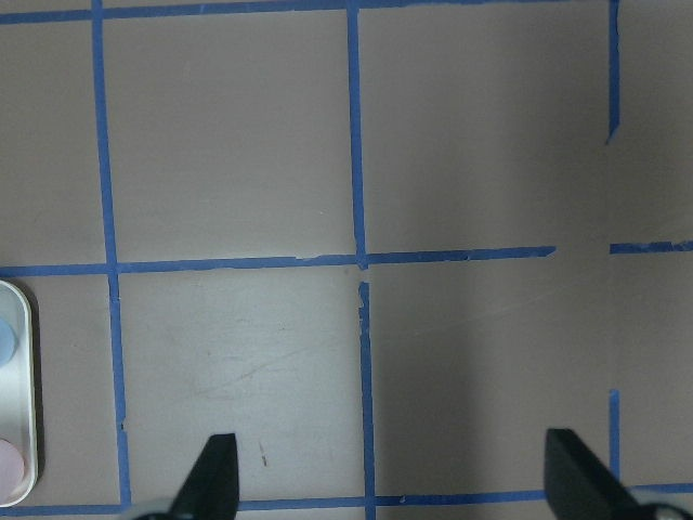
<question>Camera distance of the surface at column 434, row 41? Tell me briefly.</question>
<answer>0.469m or so.</answer>
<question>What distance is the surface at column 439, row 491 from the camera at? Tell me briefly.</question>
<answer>It's about 0.494m away.</answer>
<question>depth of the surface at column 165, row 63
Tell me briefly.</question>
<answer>Maybe 0.471m.</answer>
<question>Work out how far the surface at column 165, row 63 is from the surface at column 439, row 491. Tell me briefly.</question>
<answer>0.488m or so.</answer>
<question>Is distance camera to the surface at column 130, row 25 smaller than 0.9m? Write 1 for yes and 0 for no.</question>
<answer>1</answer>
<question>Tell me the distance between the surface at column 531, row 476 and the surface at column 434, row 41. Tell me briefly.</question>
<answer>It comes to 0.428m.</answer>
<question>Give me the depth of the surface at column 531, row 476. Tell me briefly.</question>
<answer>0.492m.</answer>
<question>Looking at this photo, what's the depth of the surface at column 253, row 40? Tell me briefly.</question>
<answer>Approximately 0.470m.</answer>
